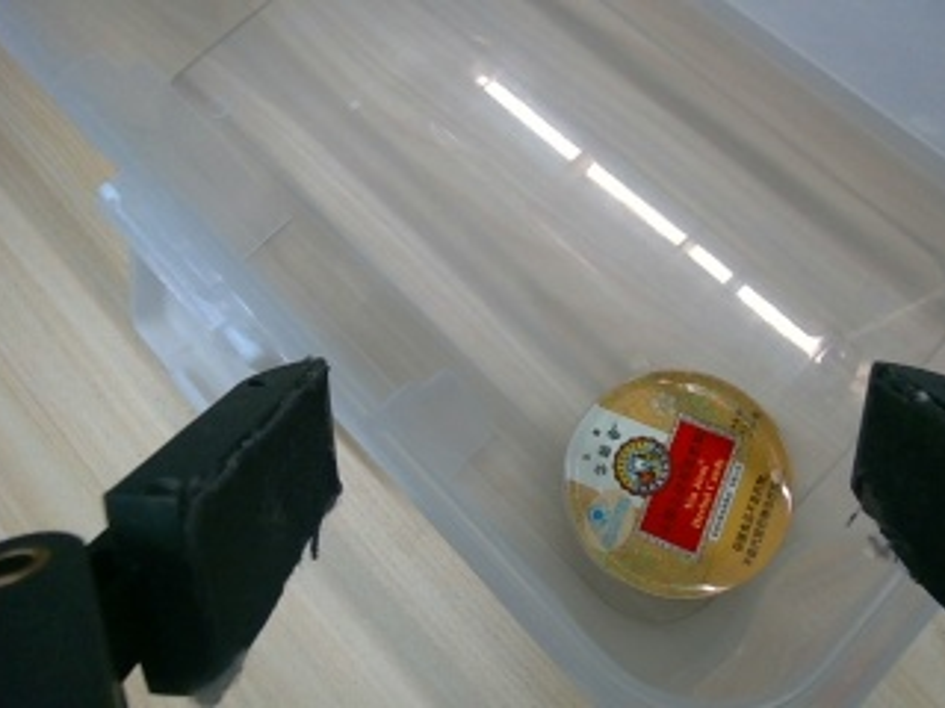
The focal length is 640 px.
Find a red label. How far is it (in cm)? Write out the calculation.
Position in the image: (680, 505)
Edges: (668, 540), (708, 432)
Size in pixels = sqrt((708 - 668)^2 + (540 - 432)^2) = 115 px
Real size: about 3.4 cm
Depth = focal length * real size / size in pixels = 640 * 3.4 / 115 = 18.9 cm
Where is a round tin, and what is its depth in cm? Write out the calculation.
Position in the image: (677, 458)
Edges: (677, 373), (677, 597)
Size in pixels = 597 - 373 = 224 px
Real size: about 6.7 cm
Depth = focal length * real size / size in pixels = 640 * 6.7 / 224 = 19.1 cm
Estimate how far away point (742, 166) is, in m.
0.252
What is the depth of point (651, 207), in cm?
25.0
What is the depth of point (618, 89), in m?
0.264
